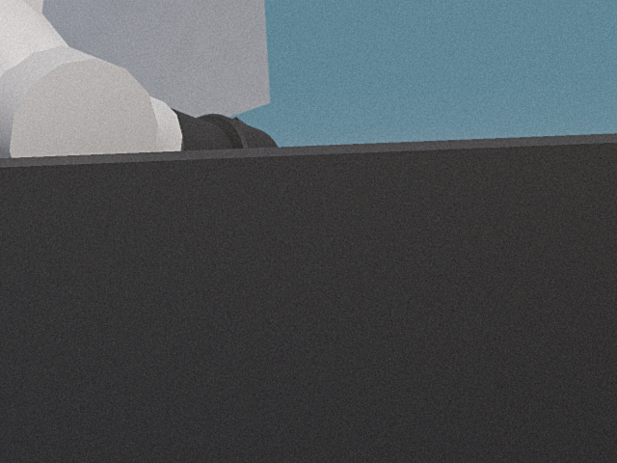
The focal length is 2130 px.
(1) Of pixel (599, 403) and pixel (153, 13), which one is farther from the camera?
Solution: pixel (153, 13)
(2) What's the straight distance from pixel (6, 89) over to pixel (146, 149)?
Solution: 8.4 centimetres
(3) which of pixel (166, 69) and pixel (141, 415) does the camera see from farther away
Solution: pixel (166, 69)
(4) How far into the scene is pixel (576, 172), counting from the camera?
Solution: 109.8 centimetres
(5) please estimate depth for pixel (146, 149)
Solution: 118.6 centimetres
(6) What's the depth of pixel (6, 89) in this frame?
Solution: 116.9 centimetres
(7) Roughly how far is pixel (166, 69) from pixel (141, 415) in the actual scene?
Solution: 569.9 centimetres
